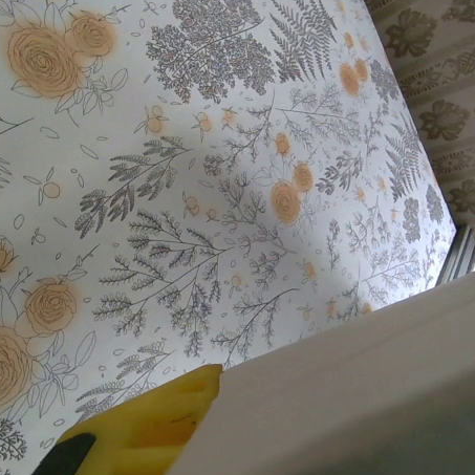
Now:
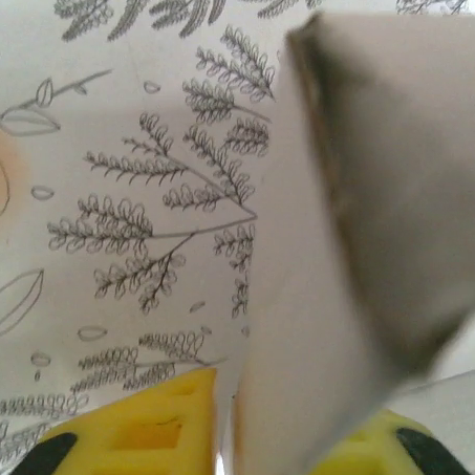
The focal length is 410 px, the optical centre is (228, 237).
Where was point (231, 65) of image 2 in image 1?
[143, 224]
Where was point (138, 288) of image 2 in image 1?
[132, 328]
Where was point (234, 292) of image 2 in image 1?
[170, 318]
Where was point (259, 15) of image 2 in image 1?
[149, 200]
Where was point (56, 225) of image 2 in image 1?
[95, 311]
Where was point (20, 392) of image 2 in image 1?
[97, 384]
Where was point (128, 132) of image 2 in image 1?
[112, 265]
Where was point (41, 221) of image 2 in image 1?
[89, 311]
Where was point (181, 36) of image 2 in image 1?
[121, 220]
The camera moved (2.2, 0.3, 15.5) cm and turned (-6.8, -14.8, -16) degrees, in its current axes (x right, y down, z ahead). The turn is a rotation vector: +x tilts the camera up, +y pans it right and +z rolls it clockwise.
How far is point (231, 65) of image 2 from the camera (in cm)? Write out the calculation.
Same point in image 1: (143, 224)
Lens distortion: small
With the camera's turn undone = (143, 224) rotated by (6.8, 14.8, 16) degrees = (262, 168)
Parallax in y = 168 - 65 = 103 px
Pixels from centre = 168 - 237 = -69 px
Depth = (focal length * move down - pixels from centre * move ahead) / parallax = (410 * 0.3 - (-69) * 15.5) / 103 = (123 - (-1069.5)) / 103 = 1192.5 / 103 = 11.6 cm
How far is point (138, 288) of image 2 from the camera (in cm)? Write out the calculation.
Same point in image 1: (132, 328)
Lens distortion: small
With the camera's turn undone = (132, 328) rotated by (6.8, 14.8, 16) degrees = (225, 262)
Parallax in x = 225 - 138 = 87 px
Pixels from centre = 225 - 228 = -3 px
Depth = (focal length * move right - pixels from centre * move ahead) / parallax = (410 * 2.2 - (-3) * 15.5) / 87 = (902 - (-46.5)) / 87 = 948.5 / 87 = 10.9 cm
